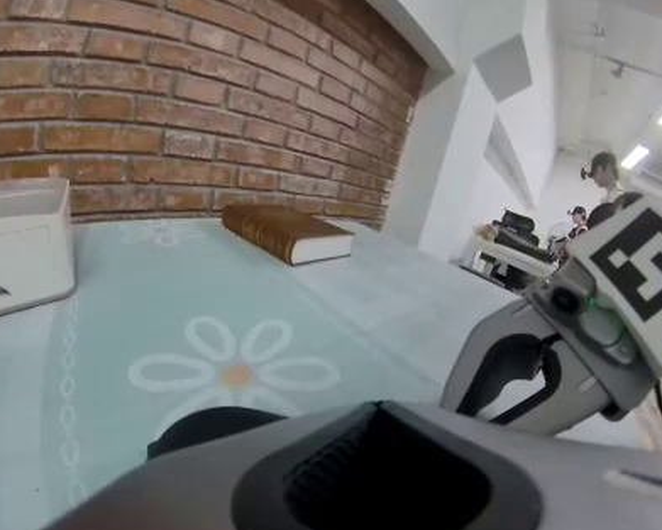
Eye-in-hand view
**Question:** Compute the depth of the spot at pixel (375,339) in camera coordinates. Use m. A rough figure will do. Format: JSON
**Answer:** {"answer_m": 0.26}

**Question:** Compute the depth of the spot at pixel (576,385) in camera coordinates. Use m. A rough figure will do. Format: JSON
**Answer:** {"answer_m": 0.10}

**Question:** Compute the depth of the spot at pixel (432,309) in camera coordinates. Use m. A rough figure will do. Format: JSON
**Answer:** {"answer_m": 0.36}

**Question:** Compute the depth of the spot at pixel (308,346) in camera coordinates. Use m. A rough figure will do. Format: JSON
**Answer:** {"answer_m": 0.23}

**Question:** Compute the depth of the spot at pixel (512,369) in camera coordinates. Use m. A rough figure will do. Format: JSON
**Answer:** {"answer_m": 0.16}

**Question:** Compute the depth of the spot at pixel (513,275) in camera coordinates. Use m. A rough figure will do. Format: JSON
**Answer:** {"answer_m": 2.01}

